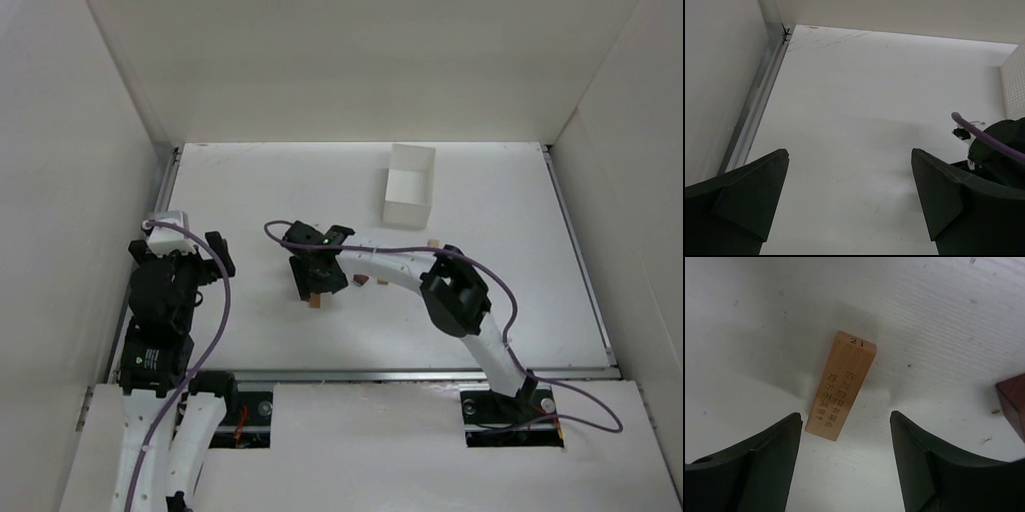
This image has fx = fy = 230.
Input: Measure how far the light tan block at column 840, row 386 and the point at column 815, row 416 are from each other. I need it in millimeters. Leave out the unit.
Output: 33
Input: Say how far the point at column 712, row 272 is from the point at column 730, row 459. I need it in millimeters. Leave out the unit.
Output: 108
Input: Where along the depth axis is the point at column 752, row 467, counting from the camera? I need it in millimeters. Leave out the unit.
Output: 77
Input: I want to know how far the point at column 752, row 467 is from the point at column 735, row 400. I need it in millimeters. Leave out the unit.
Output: 110
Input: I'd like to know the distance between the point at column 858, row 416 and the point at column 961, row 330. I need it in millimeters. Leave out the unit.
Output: 89
